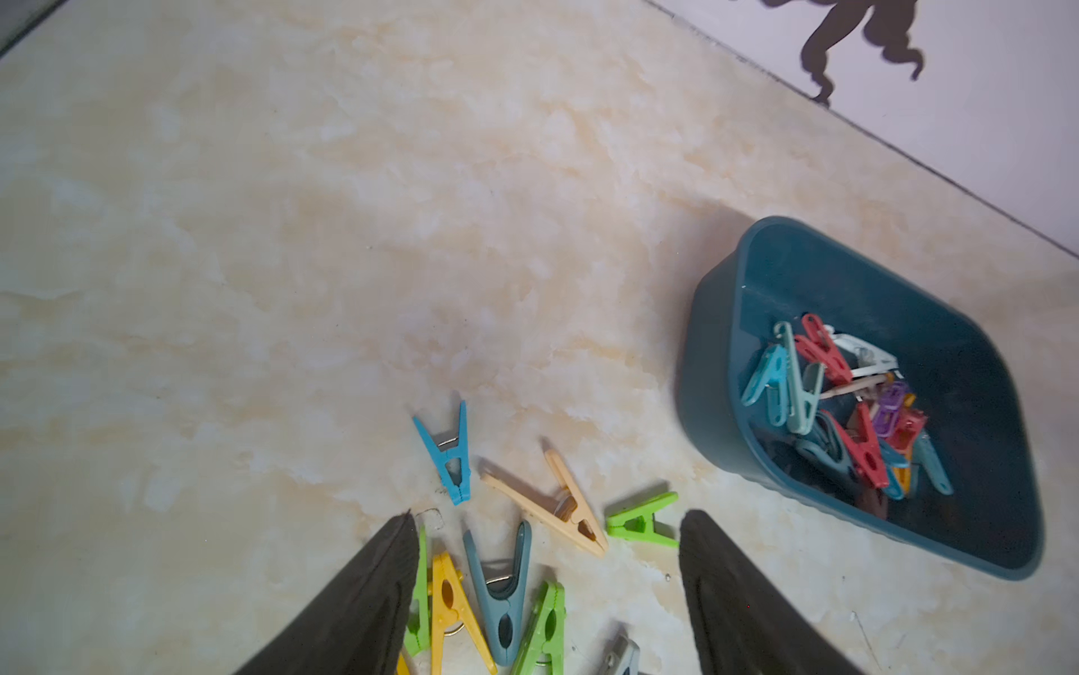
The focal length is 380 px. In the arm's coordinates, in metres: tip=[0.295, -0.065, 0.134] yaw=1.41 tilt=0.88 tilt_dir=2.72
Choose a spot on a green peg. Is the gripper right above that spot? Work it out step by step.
Green peg: pixel (631, 523)
Where the gripper would land: (475, 510)
Error right in the picture ≈ 0.091 m
Error up in the picture ≈ -0.010 m
Picture right, in the arm's axes = (cos(yaw), sin(yaw)) = (cos(1.41), sin(1.41)) = (0.160, 0.987)
Picture up, in the arm's axes = (-sin(yaw), cos(yaw)) = (-0.987, 0.160)
Move = error right · picture right + error up · picture up = 0.091 · (0.160, 0.987) + (-0.010) · (-0.987, 0.160) = (0.024, 0.088) m
Goal = tip + move = (0.295, -0.065) + (0.024, 0.088) = (0.319, 0.023) m
Length of the move = √(0.024² + 0.088²) = 0.091 m
Lined up (within 0.02 m)? 0.091 ≥ 0.02, so no
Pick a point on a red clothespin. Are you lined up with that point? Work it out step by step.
Red clothespin: pixel (818, 350)
Where the gripper would land: (475, 510)
Error right in the picture ≈ 0.253 m
Error up in the picture ≈ 0.099 m
Picture right, in the arm's axes = (cos(yaw), sin(yaw)) = (cos(1.41), sin(1.41)) = (0.160, 0.987)
Picture up, in the arm's axes = (-sin(yaw), cos(yaw)) = (-0.987, 0.160)
Move = error right · picture right + error up · picture up = 0.253 · (0.160, 0.987) + 0.099 · (-0.987, 0.160) = (-0.057, 0.266) m
Goal = tip + move = (0.295, -0.065) + (-0.057, 0.266) = (0.238, 0.201) m
Length of the move = √((-0.057)² + 0.266²) = 0.272 m
Lined up (within 0.02 m)? 0.272 ≥ 0.02, so no
